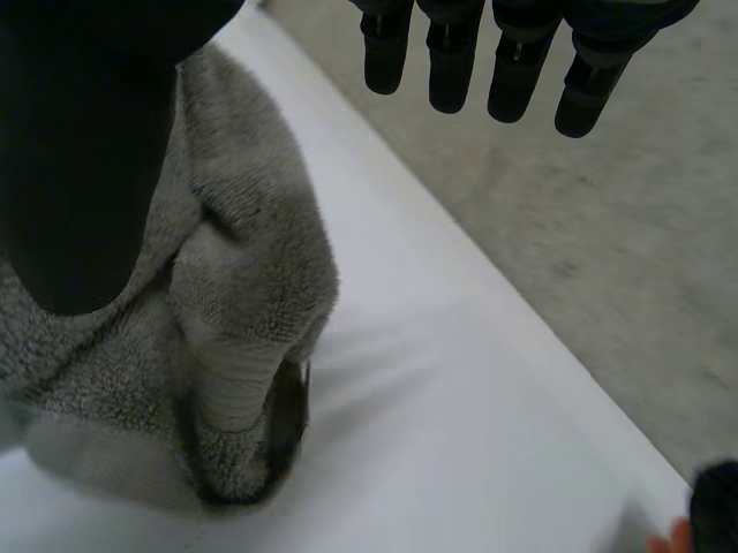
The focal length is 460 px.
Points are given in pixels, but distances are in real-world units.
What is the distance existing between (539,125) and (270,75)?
38.3 centimetres

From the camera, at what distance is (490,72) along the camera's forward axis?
0.662m

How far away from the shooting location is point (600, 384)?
60.5 cm

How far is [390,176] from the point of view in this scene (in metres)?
0.658

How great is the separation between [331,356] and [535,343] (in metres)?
0.344

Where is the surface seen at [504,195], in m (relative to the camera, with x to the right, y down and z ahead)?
(0.204, -0.114, 0.664)

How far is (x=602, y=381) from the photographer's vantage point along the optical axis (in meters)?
0.604

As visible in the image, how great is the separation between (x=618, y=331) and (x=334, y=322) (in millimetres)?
439

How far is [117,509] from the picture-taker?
0.561ft

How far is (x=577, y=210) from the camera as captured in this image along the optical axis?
0.608 meters

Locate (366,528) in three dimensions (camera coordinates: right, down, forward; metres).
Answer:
(0.001, 0.130, 0.229)

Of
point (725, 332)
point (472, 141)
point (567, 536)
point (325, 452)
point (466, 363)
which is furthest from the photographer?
point (472, 141)

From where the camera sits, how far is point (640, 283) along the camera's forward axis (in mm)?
571

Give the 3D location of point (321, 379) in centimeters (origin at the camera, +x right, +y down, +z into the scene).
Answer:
(-2.7, 6.6, 28.3)

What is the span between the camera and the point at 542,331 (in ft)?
2.000

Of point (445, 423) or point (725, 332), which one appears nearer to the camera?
point (445, 423)

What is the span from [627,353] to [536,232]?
0.197m

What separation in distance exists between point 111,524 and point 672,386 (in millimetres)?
618

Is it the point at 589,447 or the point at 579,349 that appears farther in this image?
the point at 579,349

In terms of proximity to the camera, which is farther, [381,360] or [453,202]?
[453,202]

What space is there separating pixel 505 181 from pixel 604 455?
381 millimetres

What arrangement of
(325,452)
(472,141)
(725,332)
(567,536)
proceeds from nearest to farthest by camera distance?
(325,452)
(567,536)
(725,332)
(472,141)

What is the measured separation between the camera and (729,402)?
52.7cm
